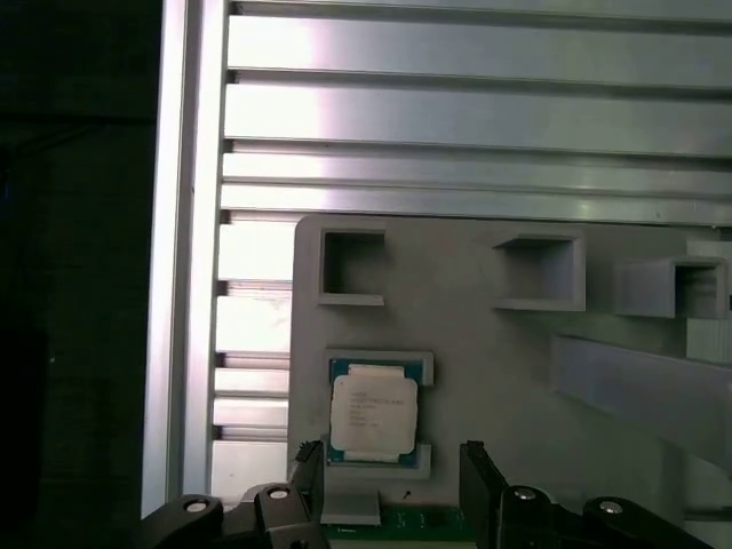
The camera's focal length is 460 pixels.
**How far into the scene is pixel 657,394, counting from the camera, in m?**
0.162 m

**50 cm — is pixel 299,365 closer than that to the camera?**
yes

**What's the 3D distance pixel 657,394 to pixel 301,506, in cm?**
13.4 cm

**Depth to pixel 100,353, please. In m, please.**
1.081 m

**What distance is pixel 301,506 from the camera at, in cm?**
10.4 cm

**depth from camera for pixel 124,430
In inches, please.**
42.3 in

